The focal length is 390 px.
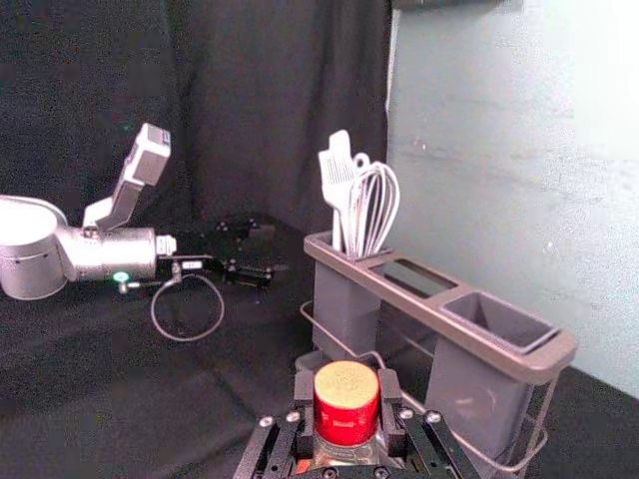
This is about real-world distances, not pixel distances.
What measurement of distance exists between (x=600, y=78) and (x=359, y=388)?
28.90 inches

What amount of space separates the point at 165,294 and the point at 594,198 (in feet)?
2.384

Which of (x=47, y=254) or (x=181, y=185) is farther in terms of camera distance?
(x=181, y=185)

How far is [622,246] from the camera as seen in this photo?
661mm

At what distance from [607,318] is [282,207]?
721 mm

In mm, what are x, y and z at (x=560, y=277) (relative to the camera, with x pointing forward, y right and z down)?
(749, 464, 72)

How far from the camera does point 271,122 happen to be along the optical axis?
89.9 cm

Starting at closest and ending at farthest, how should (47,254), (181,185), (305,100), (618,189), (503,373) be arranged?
1. (503,373)
2. (47,254)
3. (618,189)
4. (181,185)
5. (305,100)

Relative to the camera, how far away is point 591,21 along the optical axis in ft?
2.055

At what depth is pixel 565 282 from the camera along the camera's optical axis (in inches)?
29.31

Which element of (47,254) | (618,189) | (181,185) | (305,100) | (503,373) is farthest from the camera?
(305,100)

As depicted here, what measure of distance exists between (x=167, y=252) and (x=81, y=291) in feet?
0.744

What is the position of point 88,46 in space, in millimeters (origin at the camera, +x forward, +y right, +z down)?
(658, -390, -328)

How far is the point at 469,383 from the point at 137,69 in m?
0.738

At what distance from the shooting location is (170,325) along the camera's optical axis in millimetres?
505

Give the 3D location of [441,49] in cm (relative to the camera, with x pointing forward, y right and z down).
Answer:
(83.5, 26.2, -40.9)

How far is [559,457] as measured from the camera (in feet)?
1.209

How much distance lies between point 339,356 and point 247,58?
681mm

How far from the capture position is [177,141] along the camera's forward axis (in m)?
0.786

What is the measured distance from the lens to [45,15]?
61.6 centimetres

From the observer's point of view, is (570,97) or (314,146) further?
(314,146)

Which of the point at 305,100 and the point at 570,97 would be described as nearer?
the point at 570,97

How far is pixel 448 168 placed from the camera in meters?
0.884
